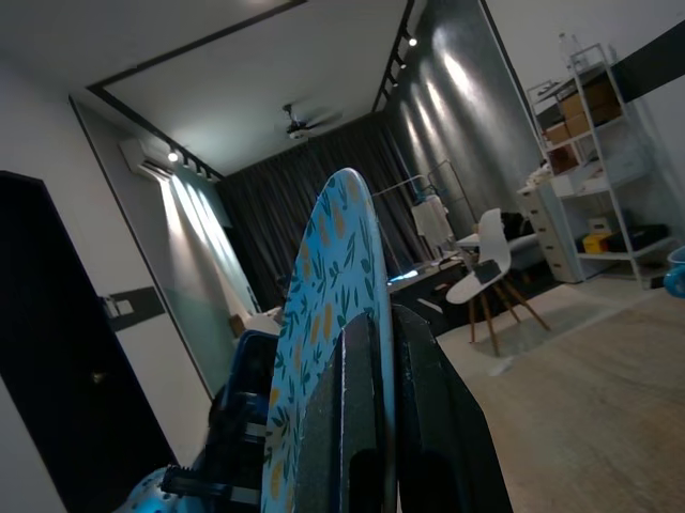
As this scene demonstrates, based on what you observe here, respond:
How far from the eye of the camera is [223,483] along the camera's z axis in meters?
0.222

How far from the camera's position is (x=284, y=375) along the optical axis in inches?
8.21

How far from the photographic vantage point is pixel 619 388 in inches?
19.09

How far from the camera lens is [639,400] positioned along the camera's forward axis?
1.480 feet

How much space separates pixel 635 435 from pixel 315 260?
402 millimetres

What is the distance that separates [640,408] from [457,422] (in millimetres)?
485

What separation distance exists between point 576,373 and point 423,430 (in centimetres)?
58.9

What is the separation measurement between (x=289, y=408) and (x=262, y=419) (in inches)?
2.21

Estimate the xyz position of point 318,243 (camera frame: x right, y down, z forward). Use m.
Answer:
(-0.010, -0.003, 0.178)

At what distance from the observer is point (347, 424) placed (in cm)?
6.9

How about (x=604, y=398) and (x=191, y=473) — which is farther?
(x=604, y=398)

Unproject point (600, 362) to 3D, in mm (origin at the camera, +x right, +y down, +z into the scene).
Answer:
(338, 147, 560)

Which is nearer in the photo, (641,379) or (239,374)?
(239,374)

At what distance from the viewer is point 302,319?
0.627 ft

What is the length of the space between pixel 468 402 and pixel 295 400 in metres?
0.133

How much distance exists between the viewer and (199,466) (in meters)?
0.228

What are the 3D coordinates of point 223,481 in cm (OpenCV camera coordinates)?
(-6.3, 12.1, 22.3)

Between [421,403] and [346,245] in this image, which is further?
[346,245]

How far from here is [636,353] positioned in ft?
1.790

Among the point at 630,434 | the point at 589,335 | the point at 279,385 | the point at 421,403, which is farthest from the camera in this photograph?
the point at 589,335

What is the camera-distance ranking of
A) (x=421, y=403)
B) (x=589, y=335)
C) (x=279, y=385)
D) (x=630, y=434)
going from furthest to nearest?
(x=589, y=335) → (x=630, y=434) → (x=279, y=385) → (x=421, y=403)

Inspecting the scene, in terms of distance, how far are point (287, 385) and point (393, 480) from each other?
0.473ft

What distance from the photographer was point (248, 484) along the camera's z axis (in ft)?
0.741
